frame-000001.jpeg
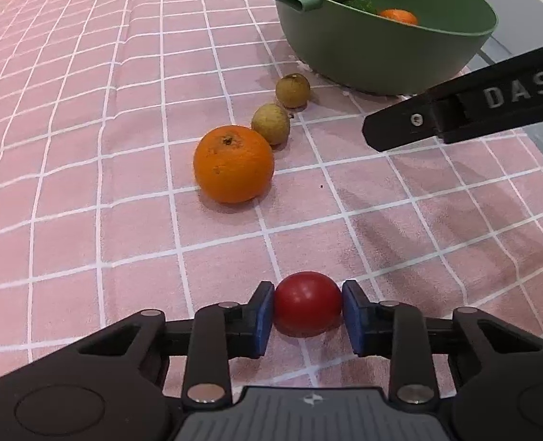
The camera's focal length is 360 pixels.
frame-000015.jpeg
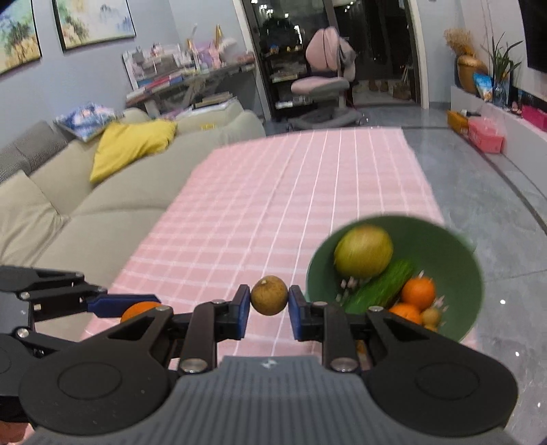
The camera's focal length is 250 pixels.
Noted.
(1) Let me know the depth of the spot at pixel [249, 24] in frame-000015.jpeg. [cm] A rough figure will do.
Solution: 202 cm.
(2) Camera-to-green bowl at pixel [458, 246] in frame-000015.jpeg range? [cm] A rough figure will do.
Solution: Depth: 24 cm.
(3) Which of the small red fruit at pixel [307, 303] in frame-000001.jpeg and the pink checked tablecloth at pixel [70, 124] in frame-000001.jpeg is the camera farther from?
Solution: Farther: the pink checked tablecloth
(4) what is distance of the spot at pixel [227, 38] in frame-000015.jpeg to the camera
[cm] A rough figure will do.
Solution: Maybe 211 cm.
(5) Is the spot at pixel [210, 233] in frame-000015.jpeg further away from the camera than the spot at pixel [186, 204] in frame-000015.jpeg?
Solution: no
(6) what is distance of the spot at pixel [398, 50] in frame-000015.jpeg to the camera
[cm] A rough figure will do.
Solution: Looks like 271 cm.
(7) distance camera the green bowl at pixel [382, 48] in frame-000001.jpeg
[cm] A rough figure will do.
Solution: I'd say 20 cm.
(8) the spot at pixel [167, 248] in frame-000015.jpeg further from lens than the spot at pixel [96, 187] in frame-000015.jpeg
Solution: no
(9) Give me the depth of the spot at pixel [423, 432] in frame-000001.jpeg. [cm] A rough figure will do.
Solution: That's 5 cm.
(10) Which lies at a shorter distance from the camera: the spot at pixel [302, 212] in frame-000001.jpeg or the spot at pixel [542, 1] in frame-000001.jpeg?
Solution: It looks like the spot at pixel [302, 212] in frame-000001.jpeg is nearer.
